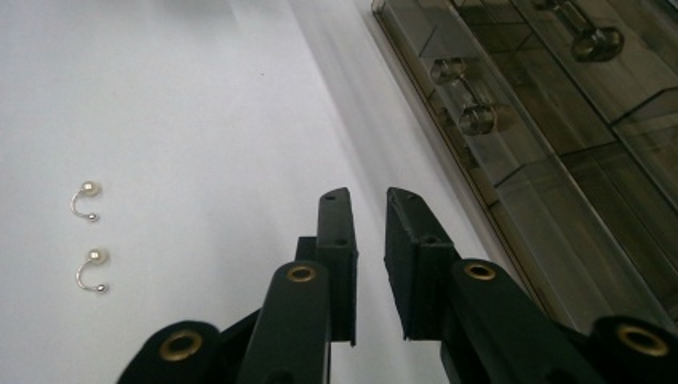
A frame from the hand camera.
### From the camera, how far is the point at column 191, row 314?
It's about 12.7 cm away.

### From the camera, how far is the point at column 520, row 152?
It's about 15.2 cm away.

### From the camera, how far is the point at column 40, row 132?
It's about 14.4 cm away.

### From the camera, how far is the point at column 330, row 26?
It's about 21.8 cm away.

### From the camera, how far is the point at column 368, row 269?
It's about 15.2 cm away.

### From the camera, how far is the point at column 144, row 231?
It's about 13.6 cm away.

